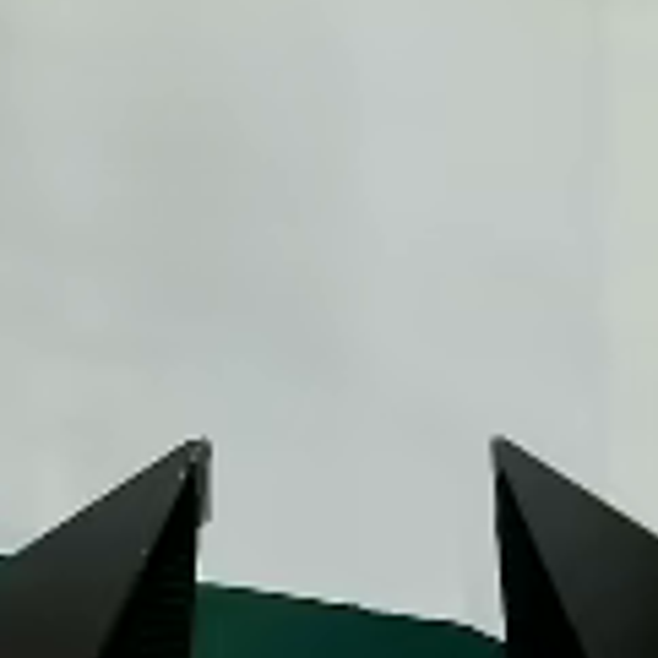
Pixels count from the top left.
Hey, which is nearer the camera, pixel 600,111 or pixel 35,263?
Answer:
Pixel 600,111.
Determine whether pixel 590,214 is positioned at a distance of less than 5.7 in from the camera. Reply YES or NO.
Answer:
NO.
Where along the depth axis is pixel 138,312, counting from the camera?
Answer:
14.3 in.
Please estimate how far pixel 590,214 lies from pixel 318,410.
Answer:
3.7 in.
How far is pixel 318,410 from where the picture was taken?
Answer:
13.8 in.
